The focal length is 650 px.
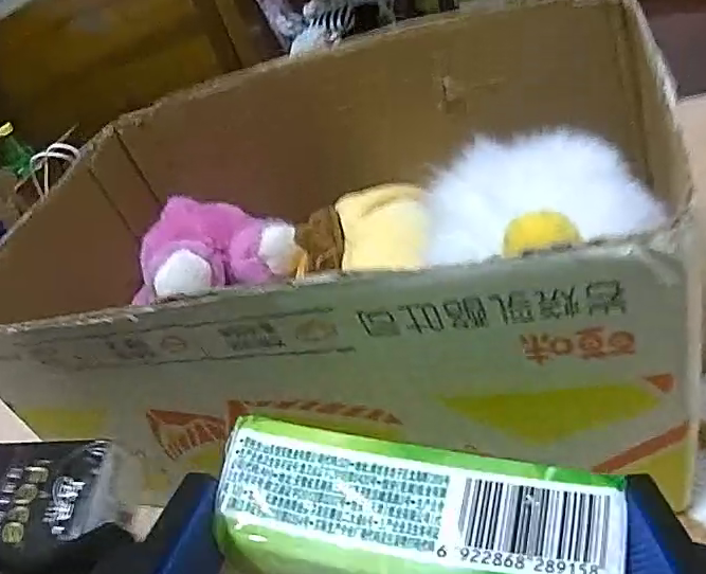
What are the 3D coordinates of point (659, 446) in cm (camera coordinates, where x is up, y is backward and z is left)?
(-4.1, -15.0, -7.8)

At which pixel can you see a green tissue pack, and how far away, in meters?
(422, 527), 0.106 meters

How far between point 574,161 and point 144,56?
145.4cm

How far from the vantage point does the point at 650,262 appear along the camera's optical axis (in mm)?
112

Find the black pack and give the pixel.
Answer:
[41,496]

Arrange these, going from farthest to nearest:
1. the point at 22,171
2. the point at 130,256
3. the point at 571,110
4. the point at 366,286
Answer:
the point at 22,171 > the point at 130,256 > the point at 571,110 > the point at 366,286

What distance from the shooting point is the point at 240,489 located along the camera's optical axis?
0.113 m

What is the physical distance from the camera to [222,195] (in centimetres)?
31.8

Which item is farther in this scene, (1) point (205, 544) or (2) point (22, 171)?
(2) point (22, 171)

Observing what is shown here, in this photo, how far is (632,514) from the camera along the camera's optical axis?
0.100 m

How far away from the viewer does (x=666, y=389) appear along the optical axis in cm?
13.5

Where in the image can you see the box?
[380,342]

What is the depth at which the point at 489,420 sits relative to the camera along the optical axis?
158mm

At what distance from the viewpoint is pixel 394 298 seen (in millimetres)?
134

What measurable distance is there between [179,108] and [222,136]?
2.5 centimetres

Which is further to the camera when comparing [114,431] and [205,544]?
[114,431]

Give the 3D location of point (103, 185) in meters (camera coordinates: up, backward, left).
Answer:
(0.049, -0.296, 0.120)

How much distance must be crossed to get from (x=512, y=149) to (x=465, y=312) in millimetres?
48

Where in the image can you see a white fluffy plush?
[539, 204]

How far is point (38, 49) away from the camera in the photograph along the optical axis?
1.414 metres

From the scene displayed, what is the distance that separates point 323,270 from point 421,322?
0.303 ft
